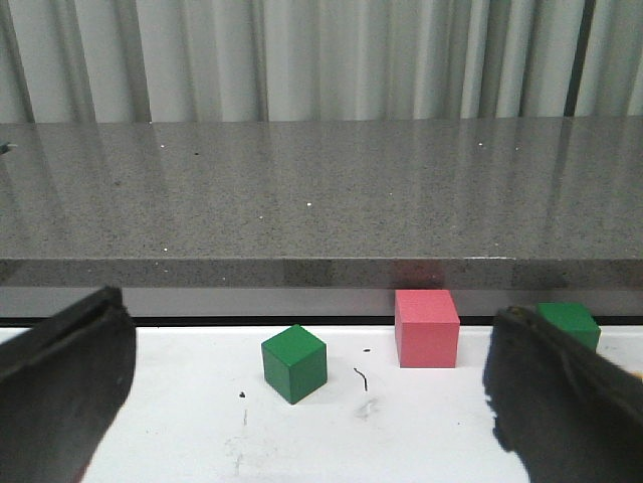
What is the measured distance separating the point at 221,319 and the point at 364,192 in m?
0.279

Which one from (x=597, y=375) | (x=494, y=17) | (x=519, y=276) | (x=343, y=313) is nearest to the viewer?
(x=597, y=375)

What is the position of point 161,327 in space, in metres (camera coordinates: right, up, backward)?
(-0.198, -0.133, -0.608)

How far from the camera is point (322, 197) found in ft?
2.368

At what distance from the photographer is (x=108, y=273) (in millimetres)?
583

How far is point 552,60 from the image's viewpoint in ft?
3.485

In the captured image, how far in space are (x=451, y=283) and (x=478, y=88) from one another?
2.205 feet

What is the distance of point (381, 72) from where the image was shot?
43.37 inches

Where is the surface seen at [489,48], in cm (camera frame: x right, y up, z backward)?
(36.5, 37.0, -108.0)

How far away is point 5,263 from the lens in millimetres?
582

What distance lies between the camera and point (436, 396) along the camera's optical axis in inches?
19.47

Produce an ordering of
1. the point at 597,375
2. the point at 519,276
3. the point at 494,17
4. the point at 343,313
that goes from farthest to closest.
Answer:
the point at 494,17 → the point at 343,313 → the point at 519,276 → the point at 597,375

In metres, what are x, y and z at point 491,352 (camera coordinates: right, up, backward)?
(0.032, -0.025, -0.094)

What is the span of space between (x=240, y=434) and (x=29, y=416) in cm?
42.7

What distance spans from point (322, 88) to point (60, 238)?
697 millimetres

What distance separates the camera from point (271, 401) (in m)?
0.494

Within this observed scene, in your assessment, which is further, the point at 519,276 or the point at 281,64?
the point at 281,64

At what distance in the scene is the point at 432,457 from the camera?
0.432 metres

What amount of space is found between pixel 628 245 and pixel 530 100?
2.105ft

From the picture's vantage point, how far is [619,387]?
6.6cm

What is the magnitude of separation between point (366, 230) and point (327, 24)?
24.95 inches

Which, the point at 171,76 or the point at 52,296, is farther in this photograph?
the point at 171,76

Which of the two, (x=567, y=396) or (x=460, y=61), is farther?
(x=460, y=61)
